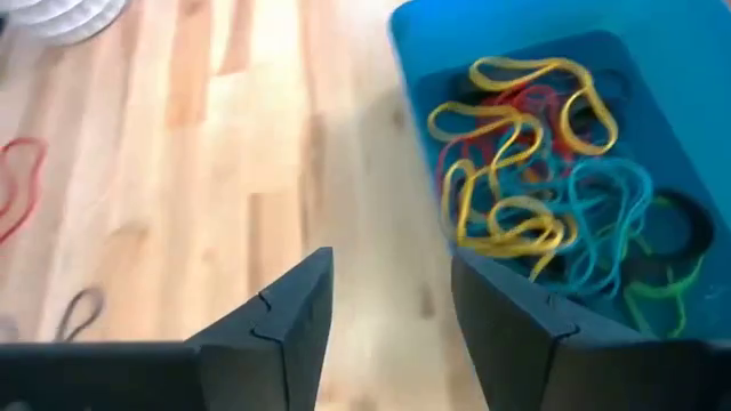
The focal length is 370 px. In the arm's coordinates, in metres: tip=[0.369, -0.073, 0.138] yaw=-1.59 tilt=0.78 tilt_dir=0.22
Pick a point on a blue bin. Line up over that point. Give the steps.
Blue bin: at (656, 40)
Spot straight below the gripper: (430, 317)
Error right in the image ≈ 0.169 m
Error up in the image ≈ 0.178 m
Image right, in the arm's axes = (cos(yaw), sin(yaw)) = (cos(-1.59), sin(-1.59)) = (-0.019, -1.000)
Image up, in the arm's axes = (-sin(yaw), cos(yaw)) = (1.000, -0.019)
Move = error right · image right + error up · image up = 0.169 · (-0.019, -1.000) + 0.178 · (1.000, -0.019) = (0.175, -0.172) m
New position = tip + move = (0.369, -0.073) + (0.175, -0.172) = (0.544, -0.245) m
Length of the move = √(0.175² + (-0.172)²) = 0.245 m
Lined up before the move (within 0.02 m)? 0.245 ≥ 0.02, so no
